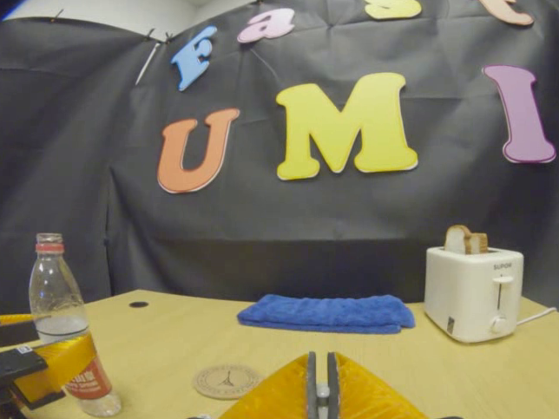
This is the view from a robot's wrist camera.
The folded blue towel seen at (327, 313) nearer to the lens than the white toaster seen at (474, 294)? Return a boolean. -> false
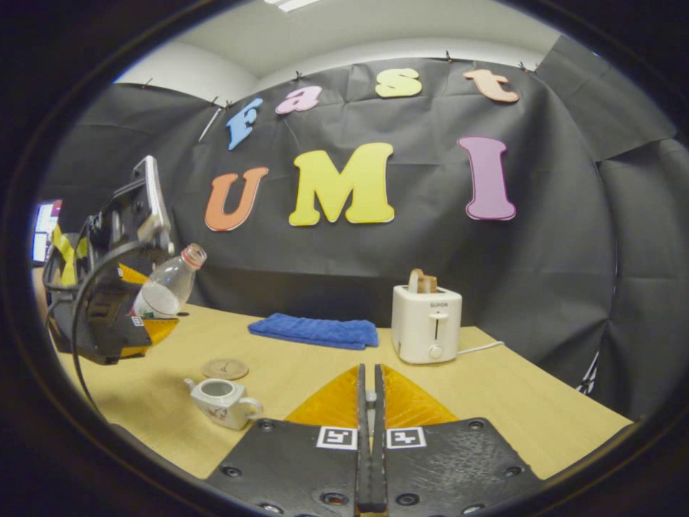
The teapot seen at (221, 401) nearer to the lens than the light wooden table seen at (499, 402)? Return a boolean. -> true
